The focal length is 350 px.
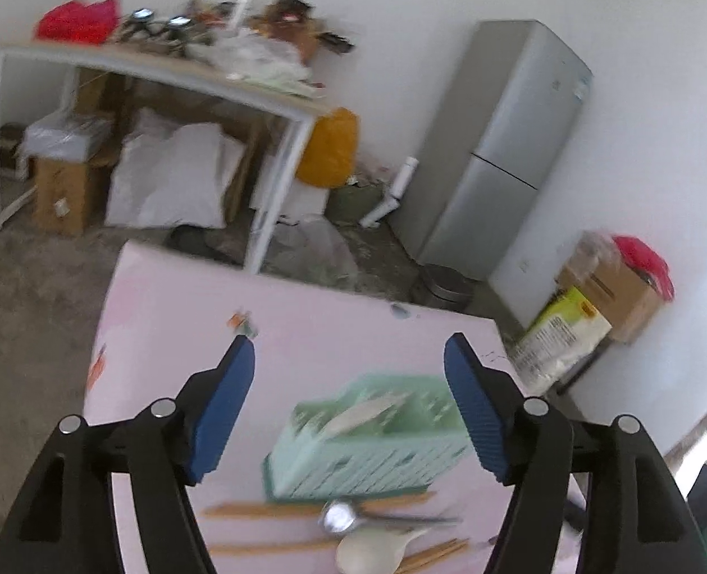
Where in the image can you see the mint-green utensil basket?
[366, 453]

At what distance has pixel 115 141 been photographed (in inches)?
40.96

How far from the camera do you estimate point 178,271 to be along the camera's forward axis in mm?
464

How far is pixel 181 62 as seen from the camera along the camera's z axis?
0.73 meters

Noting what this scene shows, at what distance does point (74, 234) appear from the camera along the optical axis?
97.7cm

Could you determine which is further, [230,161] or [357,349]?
[230,161]

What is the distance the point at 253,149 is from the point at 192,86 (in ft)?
2.64

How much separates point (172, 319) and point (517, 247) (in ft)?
7.04

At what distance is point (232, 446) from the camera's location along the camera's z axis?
298 millimetres

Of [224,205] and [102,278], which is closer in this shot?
[102,278]

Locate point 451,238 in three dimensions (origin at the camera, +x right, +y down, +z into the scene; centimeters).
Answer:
(56.8, -27.6, 192.2)

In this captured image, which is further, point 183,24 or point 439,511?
point 183,24

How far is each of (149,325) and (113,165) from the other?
103.3 centimetres

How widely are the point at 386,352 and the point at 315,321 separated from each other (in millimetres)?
118

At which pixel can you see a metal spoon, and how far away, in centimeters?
(341,518), 25.5 centimeters

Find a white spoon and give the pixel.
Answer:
(360,411)

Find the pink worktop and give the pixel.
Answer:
[169,324]

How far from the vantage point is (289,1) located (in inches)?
47.27

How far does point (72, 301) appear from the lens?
0.80 meters

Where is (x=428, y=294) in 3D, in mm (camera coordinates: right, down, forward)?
(343, 36, 1564)

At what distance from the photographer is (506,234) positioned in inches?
78.82
